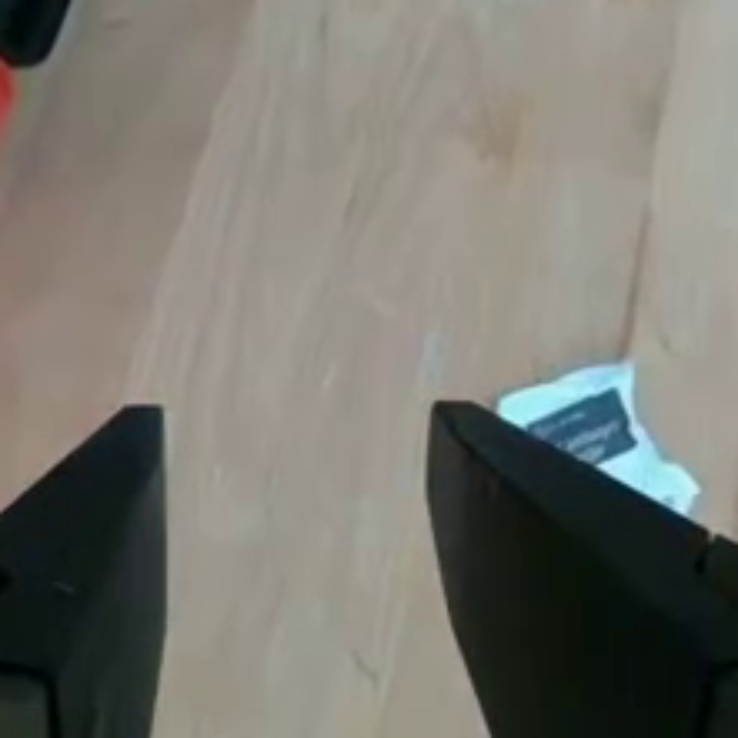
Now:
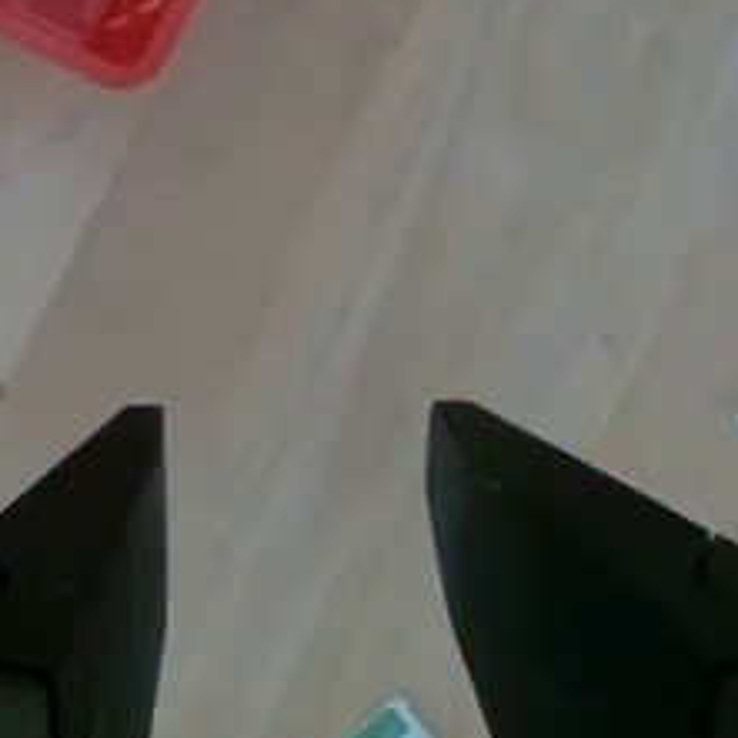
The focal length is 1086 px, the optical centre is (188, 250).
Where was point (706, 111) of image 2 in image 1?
[405, 431]
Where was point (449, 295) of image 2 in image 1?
[194, 647]
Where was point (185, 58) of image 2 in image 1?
out of view
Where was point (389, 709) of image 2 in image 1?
out of view
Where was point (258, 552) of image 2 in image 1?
out of view
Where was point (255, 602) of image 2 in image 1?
out of view
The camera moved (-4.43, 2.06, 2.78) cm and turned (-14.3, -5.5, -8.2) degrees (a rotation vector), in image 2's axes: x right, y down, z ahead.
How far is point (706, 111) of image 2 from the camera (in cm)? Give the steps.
Match in image 1: (405, 431)
Lens distortion: small
Corrected for the turn = (405, 431) rotated by (14.3, 5.5, 8.2) degrees = (503, 197)
Parallax in x = 503 - 706 = -203 px
Pixels from centre = 503 - 188 = 315 px
Depth = (focal length × move right - pixels from centre × move ahead) / parallax = (1086 × (-4.43) - 315 × 2.78) / (-203) = (-4810.98 - 875.7) / (-203) = -5686.68 / (-203) = 28.0 cm
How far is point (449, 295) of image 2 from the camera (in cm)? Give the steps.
Match in image 1: (194, 647)
Lens distortion: small
Corrected for the turn = (194, 647) rotated by (14.3, 5.5, 8.2) degrees = (260, 366)
Parallax in x = 260 - 449 = -189 px
Pixels from centre = 260 - 188 = 72 px
Depth = (focal length × move right - pixels from centre × move ahead) / parallax = (1086 × (-4.43) - 72 × 2.78) / (-189) = (-4810.98 - 200.16) / (-189) = -5011.14 / (-189) = 26.5 cm
